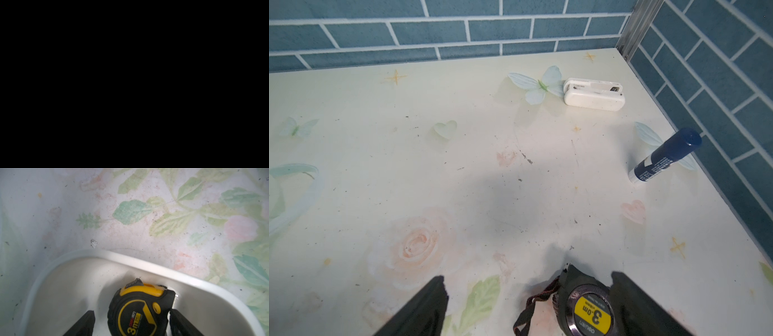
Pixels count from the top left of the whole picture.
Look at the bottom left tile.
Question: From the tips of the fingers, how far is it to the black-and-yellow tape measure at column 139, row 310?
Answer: 1.5 centimeters.

